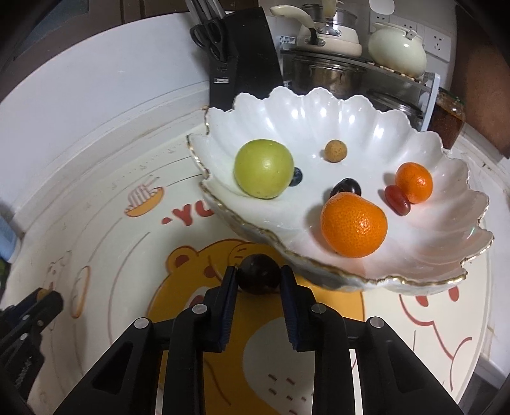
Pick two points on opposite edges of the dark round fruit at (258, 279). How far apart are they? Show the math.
Actual size ≈ 2.5 cm
Edge pixels: (258, 253), (258, 294)
Apparent size = 294 − 253 = 41 px
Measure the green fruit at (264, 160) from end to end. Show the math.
Actual size ≈ 4.7 cm
Edge pixels: (260, 198), (267, 139)
Apparent size = √((267 − 260)² + (198 − 139)²) = 59 px
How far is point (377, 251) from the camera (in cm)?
13.4
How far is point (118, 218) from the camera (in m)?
0.178
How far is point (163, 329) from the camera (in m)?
0.066
